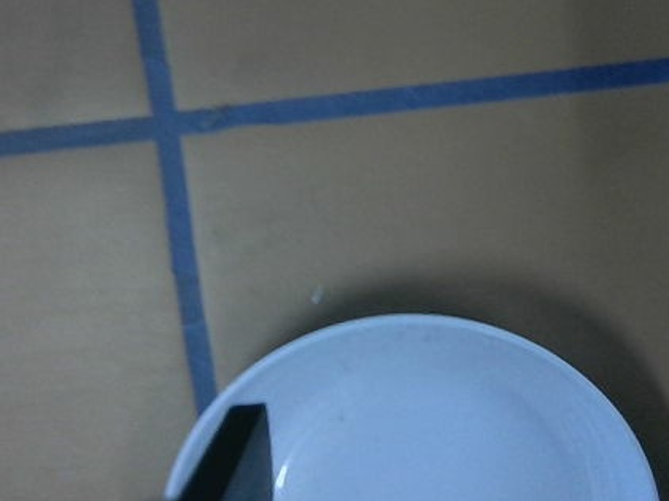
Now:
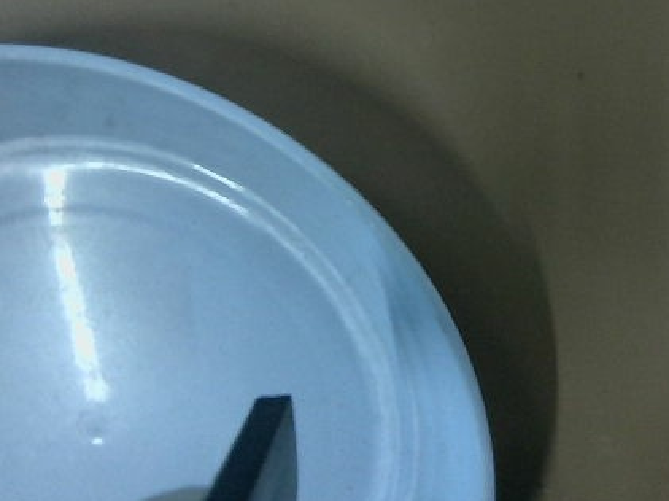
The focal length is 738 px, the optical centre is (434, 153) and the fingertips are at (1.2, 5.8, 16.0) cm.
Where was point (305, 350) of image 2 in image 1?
[538, 456]
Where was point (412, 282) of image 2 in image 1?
[608, 416]
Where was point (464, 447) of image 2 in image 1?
[639, 499]
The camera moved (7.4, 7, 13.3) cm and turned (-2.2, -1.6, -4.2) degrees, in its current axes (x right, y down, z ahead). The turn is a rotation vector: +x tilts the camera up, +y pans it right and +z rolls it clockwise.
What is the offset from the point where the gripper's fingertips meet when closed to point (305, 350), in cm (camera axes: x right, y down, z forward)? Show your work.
In image 1: (538, 456)
Lens distortion: small
Corrected for the turn = (538, 456) rotated by (2.2, 1.6, 4.2) degrees = (536, 432)
Disparity in x = 536 - 305 = 231 px
Pixels from centre = 536 - 434 = 102 px
Depth = (focal length * move right - pixels from centre * move ahead) / disparity = (738 * 7.4 - 102 * 13.3) / 231 = (5461.2 - 1356.6) / 231 = 4104.6 / 231 = 17.8 cm
Right of the camera = (x - centre x) * depth / focal length = (305 - 434) * 17.8 / 738 = -3.1 cm
Down from the camera = (y - centre y) * depth / focal length = (350 - 153) * 17.8 / 738 = 4.8 cm
Offset = (right, down, depth) - fingertips = (-3.1, 4.8, 17.8) - (1.2, 5.8, 16.0) = (-4.3, -1.0, 1.8) cm
Between the fingers? no
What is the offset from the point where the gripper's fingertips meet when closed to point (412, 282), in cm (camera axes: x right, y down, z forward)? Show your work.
In image 1: (608, 416)
Lens distortion: small
Corrected for the turn = (608, 416) rotated by (2.2, 1.6, 4.2) degrees = (609, 399)
Disparity in x = 609 - 412 = 197 px
Pixels from centre = 609 - 434 = 175 px
Depth = (focal length * move right - pixels from centre * move ahead) / disparity = (738 * 7.4 - 175 * 13.3) / 197 = (5461.2 - 2327.5) / 197 = 3133.7 / 197 = 15.9 cm
Right of the camera = (x - centre x) * depth / focal length = (412 - 434) * 15.9 / 738 = -0.5 cm
Down from the camera = (y - centre y) * depth / focal length = (282 - 153) * 15.9 / 738 = 2.8 cm
Offset = (right, down, depth) - fingertips = (-0.5, 2.8, 15.9) - (1.2, 5.8, 16.0) = (-1.7, -3.0, -0.1) cm
Between the fingers? no
